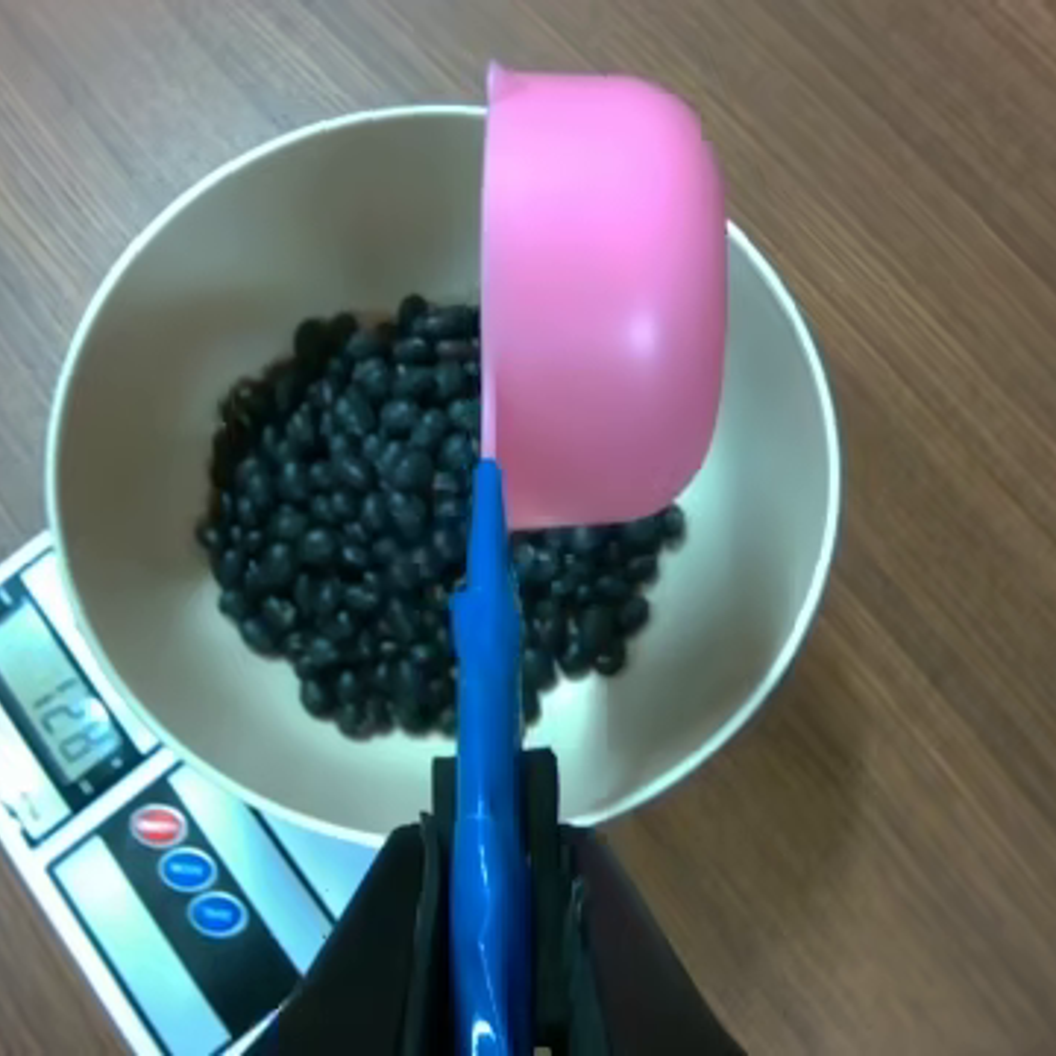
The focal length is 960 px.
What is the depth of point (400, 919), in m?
0.07
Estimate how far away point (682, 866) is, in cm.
27.7
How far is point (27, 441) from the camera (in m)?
0.31
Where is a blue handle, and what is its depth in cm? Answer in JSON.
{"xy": [491, 940], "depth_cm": 7.5}
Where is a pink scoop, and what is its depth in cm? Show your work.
Location: (602, 195)
Edges: (604, 77), (604, 520)
Apparent size = 520 - 77 = 443 px
Physical size: about 6.7 cm
Depth = focal length * physical size / apparent size = 960 * 6.7 / 443 = 14.5 cm
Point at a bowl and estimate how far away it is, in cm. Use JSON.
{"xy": [327, 224], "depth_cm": 24.3}
